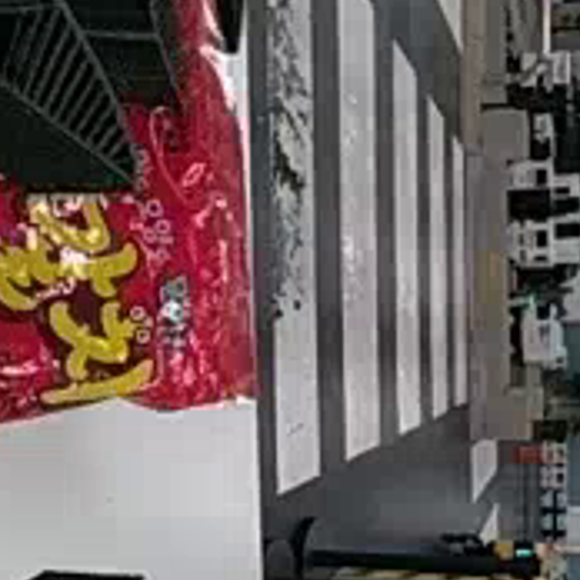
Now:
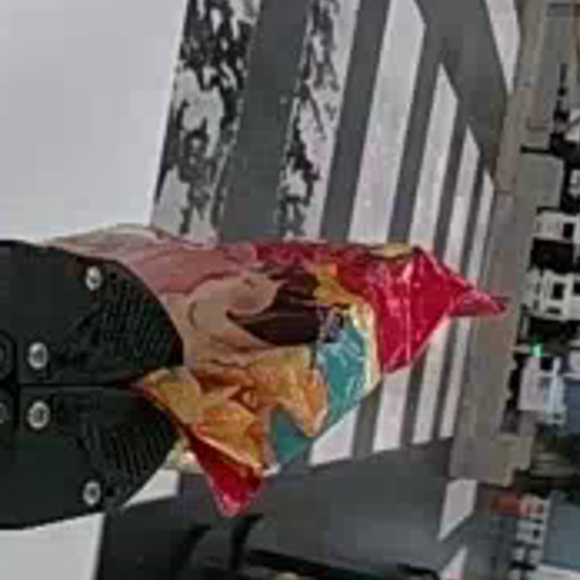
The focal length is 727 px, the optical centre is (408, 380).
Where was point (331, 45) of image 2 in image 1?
[293, 52]
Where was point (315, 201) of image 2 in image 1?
[305, 207]
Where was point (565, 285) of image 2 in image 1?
[547, 230]
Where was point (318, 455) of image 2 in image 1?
[351, 449]
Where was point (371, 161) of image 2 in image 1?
[348, 156]
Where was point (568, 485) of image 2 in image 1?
out of view
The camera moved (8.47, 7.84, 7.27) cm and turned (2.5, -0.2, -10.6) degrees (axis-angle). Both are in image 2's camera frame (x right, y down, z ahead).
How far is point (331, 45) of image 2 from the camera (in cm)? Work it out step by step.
Same point in image 1: (293, 52)
Lens distortion: small
With the camera's turn undone = (293, 52) rotated by (-2.5, 0.2, 10.6) degrees = (356, 75)
Disparity in y = 75 − 45 = 30 px
Pixels from centre = 75 − 380 = -305 px
Depth = (focal length × move down − pixels from centre × move ahead) / disparity = (727 × 7.84 − (-305) × 7.27) / 30 = (5699.68 − (-2217.35)) / 30 = 7917.03 / 30 = 263.9 cm
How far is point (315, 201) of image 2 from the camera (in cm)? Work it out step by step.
Same point in image 1: (305, 207)
Lens distortion: small
With the camera's turn undone = (305, 207) rotated by (-2.5, 0.2, 10.6) degrees = (339, 225)
Disparity in x = 339 − 315 = 24 px
Pixels from centre = 339 − 408 = -69 px
Depth = (focal length × move right − pixels from centre × move ahead) / disparity = (727 × 8.47 − (-69) × 7.27) / 24 = (6157.69 − (-501.63)) / 24 = 6659.32 / 24 = 277.5 cm
